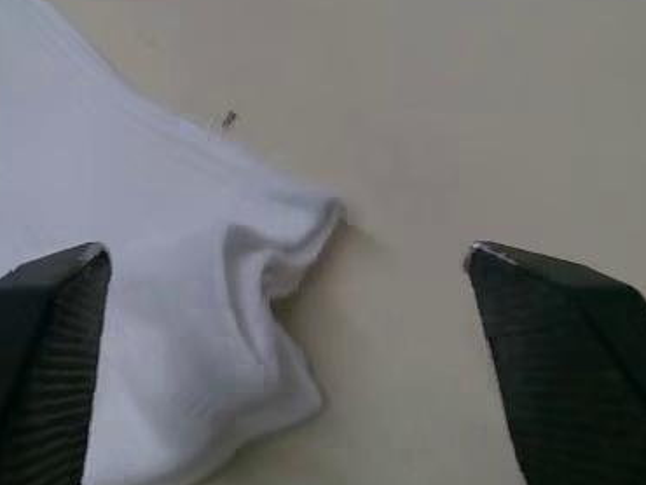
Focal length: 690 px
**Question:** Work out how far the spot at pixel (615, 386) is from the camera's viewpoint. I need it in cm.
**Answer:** It's roughly 7.1 centimeters from the lens.

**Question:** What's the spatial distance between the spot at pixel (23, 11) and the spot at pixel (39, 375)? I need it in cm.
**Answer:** About 18.5 centimeters, straight-line.

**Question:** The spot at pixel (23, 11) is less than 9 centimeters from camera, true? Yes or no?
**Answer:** No

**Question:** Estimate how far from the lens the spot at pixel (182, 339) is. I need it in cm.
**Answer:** The camera is 13.9 centimeters from the spot at pixel (182, 339).

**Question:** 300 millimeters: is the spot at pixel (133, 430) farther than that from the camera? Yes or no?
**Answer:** No

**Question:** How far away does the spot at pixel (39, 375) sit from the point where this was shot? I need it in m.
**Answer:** That's 0.065 meters.

